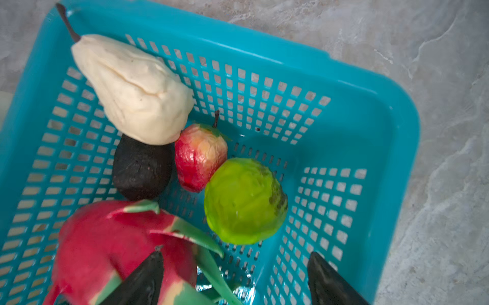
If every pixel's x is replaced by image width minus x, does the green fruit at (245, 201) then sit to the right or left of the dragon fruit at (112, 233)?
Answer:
left
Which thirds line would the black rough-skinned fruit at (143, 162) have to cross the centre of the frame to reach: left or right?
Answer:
right
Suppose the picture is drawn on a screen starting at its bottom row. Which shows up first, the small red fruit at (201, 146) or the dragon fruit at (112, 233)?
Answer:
the dragon fruit
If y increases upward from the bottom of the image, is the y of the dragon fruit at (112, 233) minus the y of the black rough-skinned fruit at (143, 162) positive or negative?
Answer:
negative
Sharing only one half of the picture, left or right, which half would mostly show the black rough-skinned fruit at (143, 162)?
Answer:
left
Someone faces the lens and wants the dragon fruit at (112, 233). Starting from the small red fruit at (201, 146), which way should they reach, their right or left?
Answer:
right
